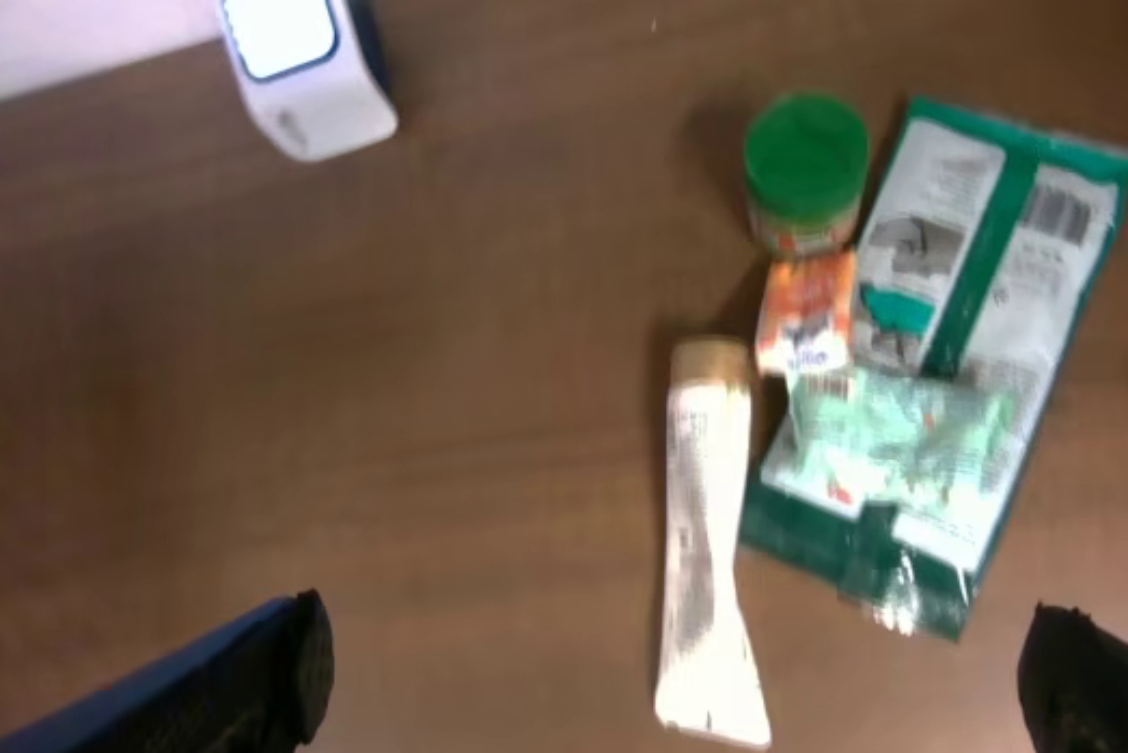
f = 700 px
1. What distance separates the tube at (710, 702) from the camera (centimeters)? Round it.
39cm.
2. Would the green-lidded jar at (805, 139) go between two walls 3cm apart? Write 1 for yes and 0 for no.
0
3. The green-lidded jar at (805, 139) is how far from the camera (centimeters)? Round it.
38cm.
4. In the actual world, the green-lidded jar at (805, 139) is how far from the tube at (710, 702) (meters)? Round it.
0.32m.
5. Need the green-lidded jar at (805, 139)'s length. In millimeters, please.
88mm.
